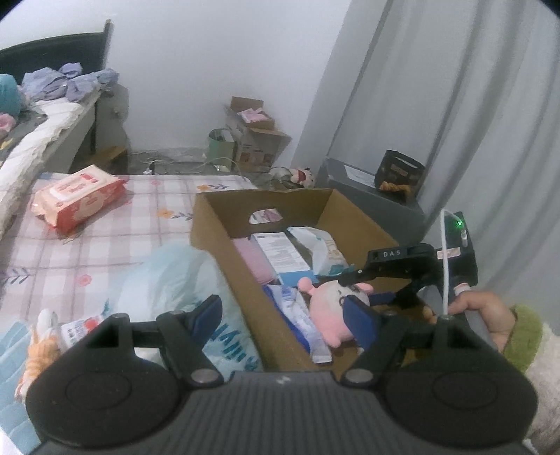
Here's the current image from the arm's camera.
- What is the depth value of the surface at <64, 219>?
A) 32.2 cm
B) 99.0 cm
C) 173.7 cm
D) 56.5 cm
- A
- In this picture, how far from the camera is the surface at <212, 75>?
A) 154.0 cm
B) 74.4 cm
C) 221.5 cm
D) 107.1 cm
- A
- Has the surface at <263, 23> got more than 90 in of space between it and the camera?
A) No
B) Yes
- A
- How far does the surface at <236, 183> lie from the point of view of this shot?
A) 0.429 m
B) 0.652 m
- B
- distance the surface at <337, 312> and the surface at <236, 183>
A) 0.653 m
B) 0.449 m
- B
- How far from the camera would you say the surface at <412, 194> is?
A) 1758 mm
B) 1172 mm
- B
